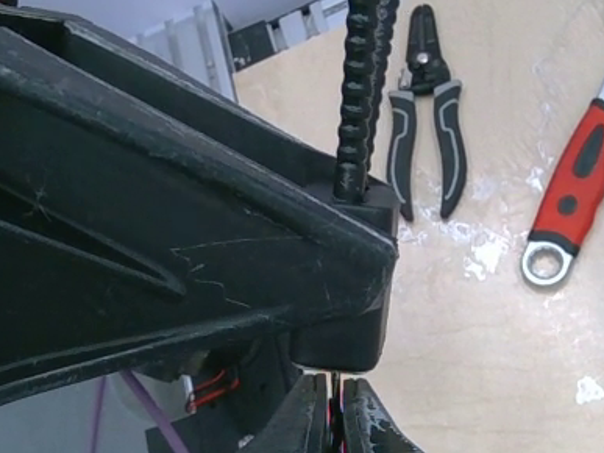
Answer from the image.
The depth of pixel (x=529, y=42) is 499 mm.
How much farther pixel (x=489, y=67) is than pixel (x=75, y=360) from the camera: 386 mm.
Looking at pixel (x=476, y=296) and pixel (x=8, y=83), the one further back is pixel (x=476, y=296).
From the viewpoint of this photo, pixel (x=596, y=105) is 451 mm away.
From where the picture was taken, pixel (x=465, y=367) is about 438 mm away.
